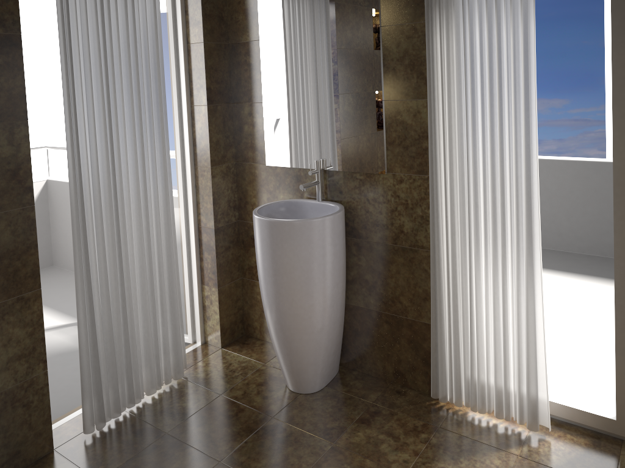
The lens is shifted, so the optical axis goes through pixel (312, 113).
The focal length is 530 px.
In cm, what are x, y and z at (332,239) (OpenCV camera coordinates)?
(10, 60, 249)

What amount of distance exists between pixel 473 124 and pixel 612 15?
2.23ft

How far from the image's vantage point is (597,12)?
16183 millimetres

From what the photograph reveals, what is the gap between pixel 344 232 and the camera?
8.54 ft

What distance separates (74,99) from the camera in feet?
7.54

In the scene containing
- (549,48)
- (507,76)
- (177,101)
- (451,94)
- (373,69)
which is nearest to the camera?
(507,76)

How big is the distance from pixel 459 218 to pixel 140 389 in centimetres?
175

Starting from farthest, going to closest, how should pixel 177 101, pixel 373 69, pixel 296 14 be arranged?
1. pixel 177 101
2. pixel 296 14
3. pixel 373 69

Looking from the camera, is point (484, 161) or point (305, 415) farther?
point (305, 415)

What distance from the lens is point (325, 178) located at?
2.80 metres

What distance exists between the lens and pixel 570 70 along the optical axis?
16.3 metres

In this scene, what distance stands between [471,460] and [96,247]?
5.95 ft

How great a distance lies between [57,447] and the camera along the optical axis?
90.1 inches

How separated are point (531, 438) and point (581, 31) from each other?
642 inches

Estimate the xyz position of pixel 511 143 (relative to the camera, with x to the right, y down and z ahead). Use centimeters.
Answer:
(83, 13, 222)

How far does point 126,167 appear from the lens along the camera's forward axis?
252 centimetres

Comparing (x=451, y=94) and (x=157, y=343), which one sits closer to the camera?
(x=451, y=94)

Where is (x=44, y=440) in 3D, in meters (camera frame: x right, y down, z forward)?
(-1.14, 1.39, 2.24)

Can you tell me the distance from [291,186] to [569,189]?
2789 millimetres

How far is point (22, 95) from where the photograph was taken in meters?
2.17

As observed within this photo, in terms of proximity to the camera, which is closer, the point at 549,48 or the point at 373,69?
the point at 373,69

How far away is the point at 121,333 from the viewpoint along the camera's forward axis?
2480 mm

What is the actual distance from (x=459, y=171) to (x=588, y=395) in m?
1.30
